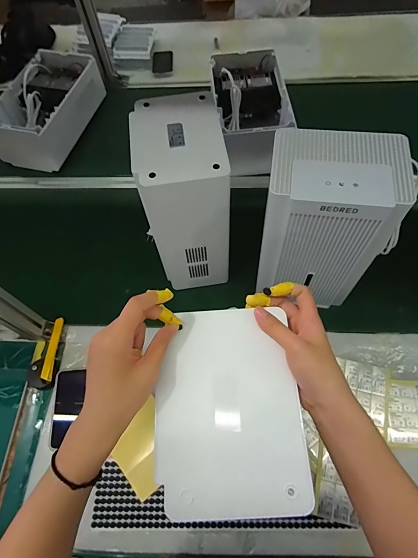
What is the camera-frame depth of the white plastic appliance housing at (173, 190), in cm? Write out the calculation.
Edges: (170, 95), (197, 287)
True size across the line of sight ~ 38.4 cm
Size in the image = sqrt((197 - 170)**2 + (287 - 95)**2) = 194 px
Focal length ~ 340 px
Distance from the camera = focal length * true size / size in the image = 340 * 38.4 / 194 = 67.3 cm
